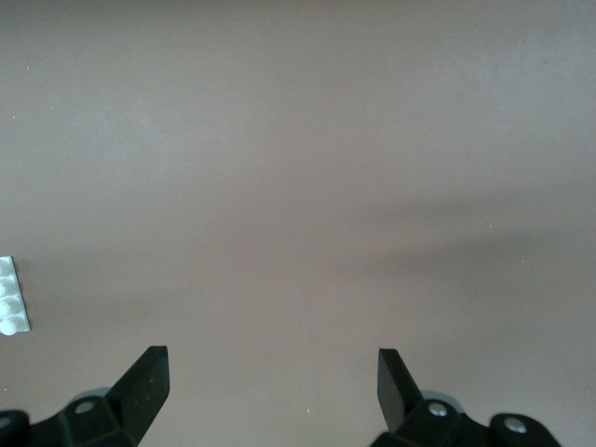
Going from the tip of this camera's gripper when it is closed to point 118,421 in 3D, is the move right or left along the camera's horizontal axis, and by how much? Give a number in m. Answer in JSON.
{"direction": "left", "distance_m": 0.049}

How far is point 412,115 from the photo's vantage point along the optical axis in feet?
1.695

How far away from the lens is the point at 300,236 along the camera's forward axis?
0.554 meters

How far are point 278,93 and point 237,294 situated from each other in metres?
0.313

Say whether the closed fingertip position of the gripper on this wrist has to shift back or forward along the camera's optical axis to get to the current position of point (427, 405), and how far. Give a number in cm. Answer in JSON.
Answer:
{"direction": "back", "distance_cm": 5.7}

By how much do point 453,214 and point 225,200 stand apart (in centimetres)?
34.6

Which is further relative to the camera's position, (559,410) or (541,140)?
(559,410)

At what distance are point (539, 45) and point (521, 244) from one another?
11.24 inches

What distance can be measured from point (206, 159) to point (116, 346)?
34.9cm

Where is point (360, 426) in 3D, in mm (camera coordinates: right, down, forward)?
(105, 350, 620)

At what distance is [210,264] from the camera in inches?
22.27

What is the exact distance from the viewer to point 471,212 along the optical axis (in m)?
0.543

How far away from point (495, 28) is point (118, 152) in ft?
1.856

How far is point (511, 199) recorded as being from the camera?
53.8 cm

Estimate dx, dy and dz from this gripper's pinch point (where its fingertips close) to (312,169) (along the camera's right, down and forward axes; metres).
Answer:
(0.029, -0.142, 0.370)

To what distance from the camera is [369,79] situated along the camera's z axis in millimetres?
508

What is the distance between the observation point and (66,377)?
2.001 ft

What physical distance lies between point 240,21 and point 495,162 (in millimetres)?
417

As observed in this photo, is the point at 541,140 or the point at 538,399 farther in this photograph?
the point at 538,399

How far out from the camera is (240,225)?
1.812 feet

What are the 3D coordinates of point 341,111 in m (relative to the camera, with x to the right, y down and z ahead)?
(0.059, -0.163, 0.517)

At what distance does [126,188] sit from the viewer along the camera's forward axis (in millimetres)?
544

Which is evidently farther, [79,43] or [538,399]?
[538,399]

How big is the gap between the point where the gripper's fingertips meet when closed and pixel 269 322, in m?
0.433

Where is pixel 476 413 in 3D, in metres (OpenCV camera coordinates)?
(0.301, 0.322, 0.610)
